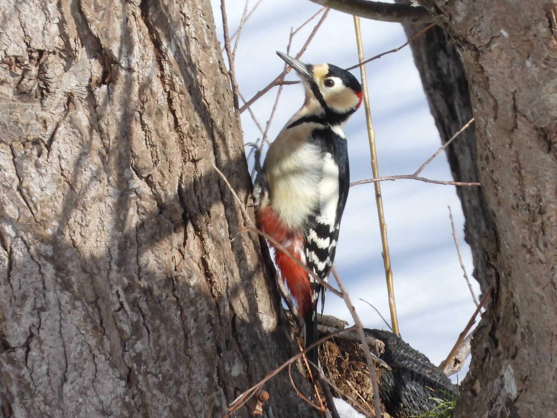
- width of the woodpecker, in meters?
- About 0.064 m.
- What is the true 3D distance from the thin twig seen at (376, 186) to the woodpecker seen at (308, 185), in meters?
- About 0.047 m.
